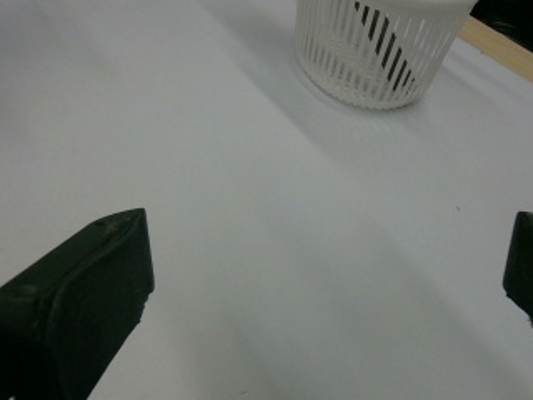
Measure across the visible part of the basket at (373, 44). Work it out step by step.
Physical span ≈ 11.5 cm
Edges: (298, 55), (445, 55)
Apparent span = 445 - 298 = 147 px
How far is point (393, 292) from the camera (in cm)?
20.5
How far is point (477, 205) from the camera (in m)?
0.25
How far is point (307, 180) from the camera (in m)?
0.25
